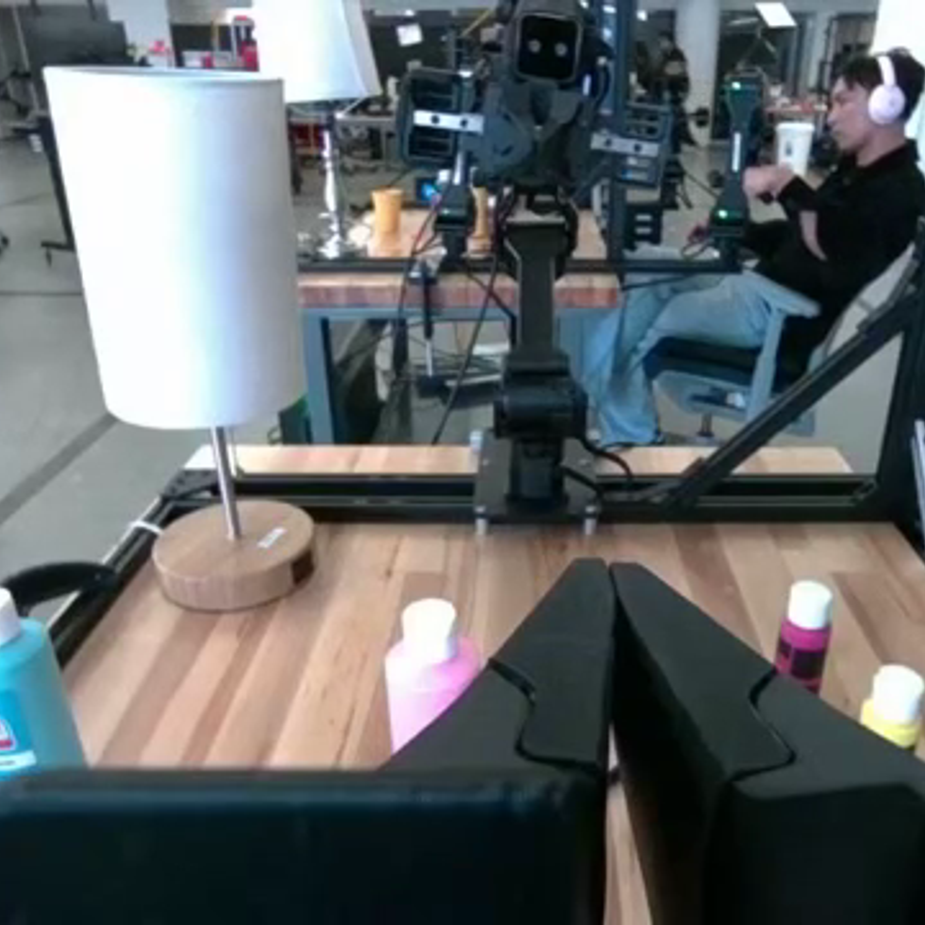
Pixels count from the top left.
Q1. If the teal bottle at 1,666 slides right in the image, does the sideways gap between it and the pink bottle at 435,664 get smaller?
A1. yes

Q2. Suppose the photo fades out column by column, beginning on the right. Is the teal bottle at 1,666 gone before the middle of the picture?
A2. no

